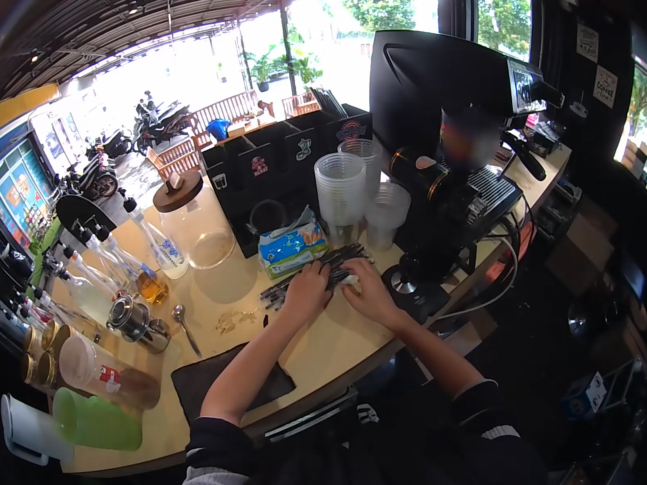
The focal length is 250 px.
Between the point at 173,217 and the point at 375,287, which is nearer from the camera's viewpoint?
the point at 375,287

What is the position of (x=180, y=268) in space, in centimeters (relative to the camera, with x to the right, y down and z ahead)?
(-36.6, 6.5, 56.6)

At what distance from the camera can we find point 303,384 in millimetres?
391

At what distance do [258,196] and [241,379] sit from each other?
39.9 centimetres

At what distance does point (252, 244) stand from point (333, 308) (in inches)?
9.81

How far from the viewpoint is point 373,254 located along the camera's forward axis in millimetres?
575

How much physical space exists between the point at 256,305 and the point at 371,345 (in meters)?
0.253

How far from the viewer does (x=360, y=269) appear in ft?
1.475

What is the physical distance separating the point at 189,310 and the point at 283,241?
28.0cm

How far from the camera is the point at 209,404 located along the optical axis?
10.96 inches

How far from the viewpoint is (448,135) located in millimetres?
390

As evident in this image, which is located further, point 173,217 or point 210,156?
point 173,217

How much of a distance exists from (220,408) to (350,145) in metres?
0.534

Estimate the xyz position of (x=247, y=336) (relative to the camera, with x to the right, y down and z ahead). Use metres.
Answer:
(-0.154, 0.189, 0.466)

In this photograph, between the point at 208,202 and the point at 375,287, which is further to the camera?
the point at 208,202

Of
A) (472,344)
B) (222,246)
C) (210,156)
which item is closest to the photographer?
(210,156)

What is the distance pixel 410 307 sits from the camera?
469mm

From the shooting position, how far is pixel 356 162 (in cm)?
45.4

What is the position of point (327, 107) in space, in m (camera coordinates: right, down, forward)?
(0.009, -0.330, 0.547)

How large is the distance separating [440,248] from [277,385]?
40.9 cm

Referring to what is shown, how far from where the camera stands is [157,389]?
376mm

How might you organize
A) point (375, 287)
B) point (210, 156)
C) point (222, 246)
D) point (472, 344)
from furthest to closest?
point (472, 344)
point (222, 246)
point (210, 156)
point (375, 287)

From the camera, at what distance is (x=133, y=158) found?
5604mm
